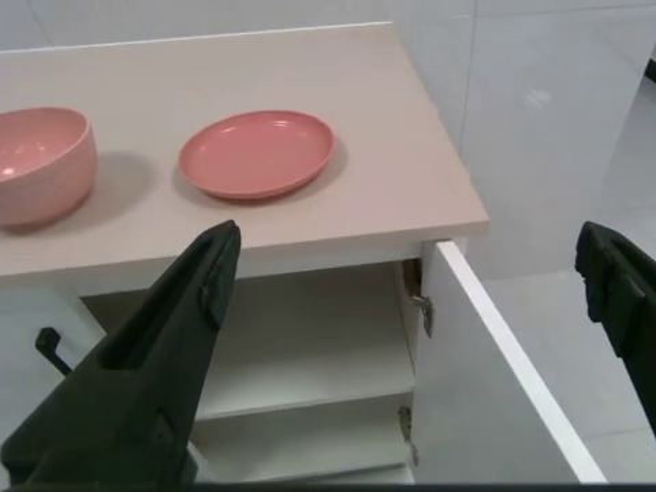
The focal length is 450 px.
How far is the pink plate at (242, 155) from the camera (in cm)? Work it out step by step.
Actual span: about 16.4 cm
Edge pixels: (181, 155), (331, 155)
Span in pixels = 331 - 181 = 150 px
Distance = focal length * actual span / span in pixels = 450 * 16.4 / 150 = 49.2 cm
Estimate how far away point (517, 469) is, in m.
0.360
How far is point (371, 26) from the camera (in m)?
0.797
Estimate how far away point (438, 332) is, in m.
0.491
